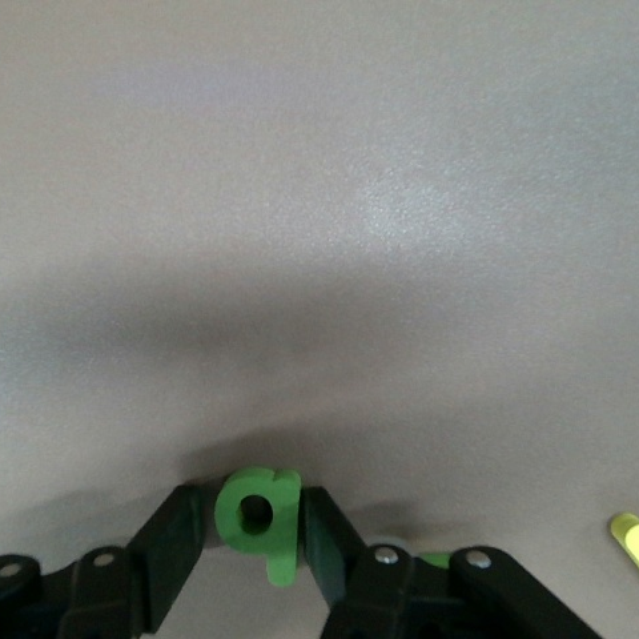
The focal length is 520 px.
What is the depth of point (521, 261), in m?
0.143
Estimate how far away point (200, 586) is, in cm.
15.4
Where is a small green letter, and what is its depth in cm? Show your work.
Pixel: (258, 498)
Opposite edges: (216, 523), (297, 528)
Apparent span = sqrt((297 - 216)^2 + (528 - 523)^2) = 81 px
Physical span: about 2.3 cm
Depth = focal length * physical span / apparent span = 520 * 2.3 / 81 = 14.8 cm
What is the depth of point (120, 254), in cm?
14.6
